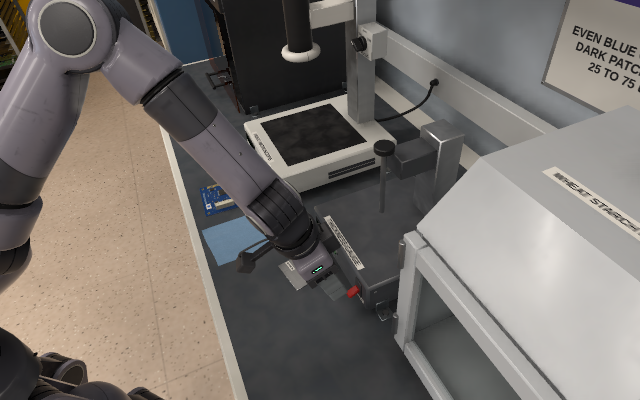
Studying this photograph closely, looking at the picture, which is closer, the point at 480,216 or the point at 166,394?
the point at 480,216

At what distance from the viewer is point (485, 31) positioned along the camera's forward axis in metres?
0.973

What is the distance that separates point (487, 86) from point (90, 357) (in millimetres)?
1744

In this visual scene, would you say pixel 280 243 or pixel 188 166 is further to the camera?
pixel 188 166

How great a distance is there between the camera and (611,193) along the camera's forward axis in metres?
0.432

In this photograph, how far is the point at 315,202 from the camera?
3.249 feet

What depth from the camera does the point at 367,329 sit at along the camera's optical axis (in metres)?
0.734

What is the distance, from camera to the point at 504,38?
0.927m

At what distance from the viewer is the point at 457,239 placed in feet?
1.579

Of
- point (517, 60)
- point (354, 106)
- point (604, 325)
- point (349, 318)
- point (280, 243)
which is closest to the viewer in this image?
point (604, 325)

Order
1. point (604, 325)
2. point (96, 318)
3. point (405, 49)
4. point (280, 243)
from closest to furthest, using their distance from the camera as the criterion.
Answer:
point (604, 325) < point (280, 243) < point (405, 49) < point (96, 318)

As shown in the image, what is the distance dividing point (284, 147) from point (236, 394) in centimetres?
57.8

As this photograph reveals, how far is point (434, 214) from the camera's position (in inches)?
20.20

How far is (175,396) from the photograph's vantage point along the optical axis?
1.536 meters

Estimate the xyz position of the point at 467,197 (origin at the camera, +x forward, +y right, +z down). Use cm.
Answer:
(48.9, 17.3, -0.3)

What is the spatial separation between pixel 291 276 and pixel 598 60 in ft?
2.254

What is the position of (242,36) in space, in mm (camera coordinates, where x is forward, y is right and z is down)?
(1163, -216, -456)

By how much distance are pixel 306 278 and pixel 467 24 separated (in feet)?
2.590

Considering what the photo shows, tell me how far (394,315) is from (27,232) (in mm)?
507

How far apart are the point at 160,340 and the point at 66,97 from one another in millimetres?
1490

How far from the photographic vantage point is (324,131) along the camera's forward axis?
1.078 meters

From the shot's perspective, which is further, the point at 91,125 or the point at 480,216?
the point at 91,125

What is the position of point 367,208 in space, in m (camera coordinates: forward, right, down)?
(0.854, 0.097, 0.017)
